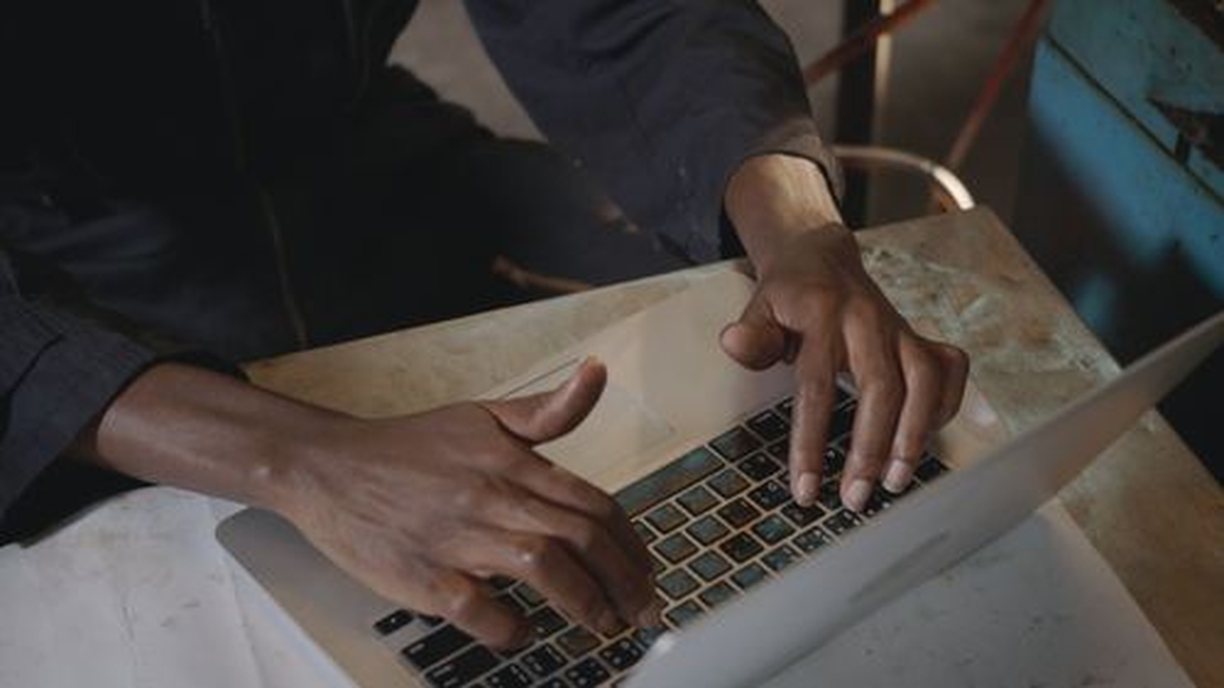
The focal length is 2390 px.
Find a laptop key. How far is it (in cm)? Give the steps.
Pixel: (669, 481)
Opposite edges: (620, 505), (716, 456)
Apparent size = √((716 − 620)² + (505 − 456)²) = 108 px
True size ≈ 8.5 cm
Distance from the camera = focal length × true size ÷ apparent size = 2390 × 8.5 ÷ 108 = 188.1 cm
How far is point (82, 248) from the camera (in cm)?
231.6
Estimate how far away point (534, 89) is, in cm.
244.5
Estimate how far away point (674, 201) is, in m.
2.280
